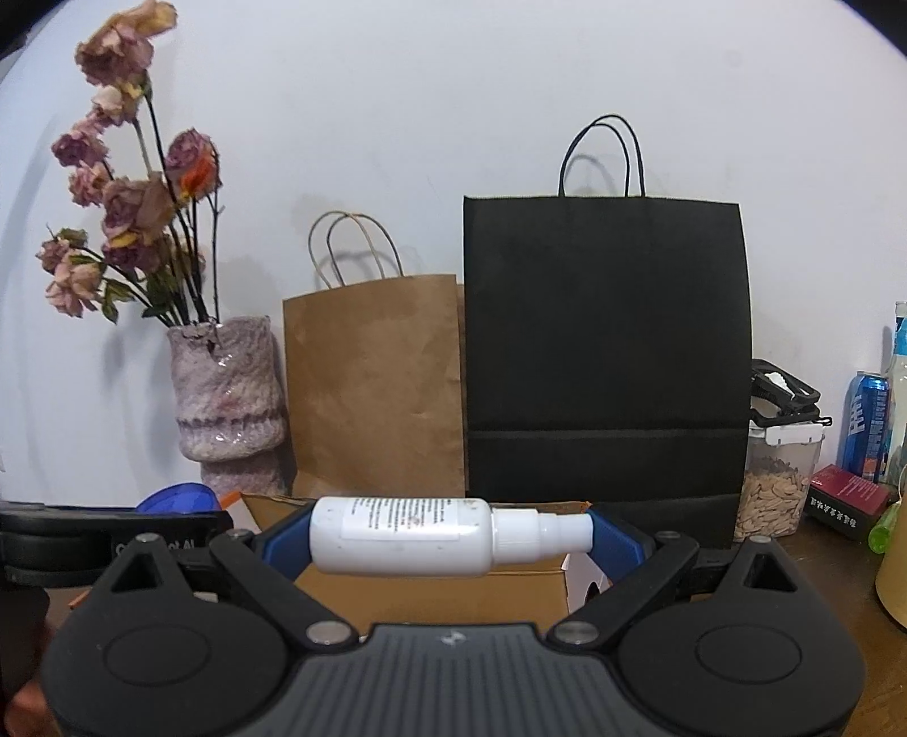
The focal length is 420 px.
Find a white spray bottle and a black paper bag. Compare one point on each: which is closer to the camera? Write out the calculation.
White spray bottle: pixel (409, 536), depth: about 11.8 cm
Black paper bag: pixel (607, 346), depth: about 32.3 cm
Compare the depths: 11.8 < 32.3
Closer: white spray bottle
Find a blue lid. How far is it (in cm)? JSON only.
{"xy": [179, 499], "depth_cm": 19.9}
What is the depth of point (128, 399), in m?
0.560
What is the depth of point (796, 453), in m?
0.308
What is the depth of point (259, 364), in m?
0.414
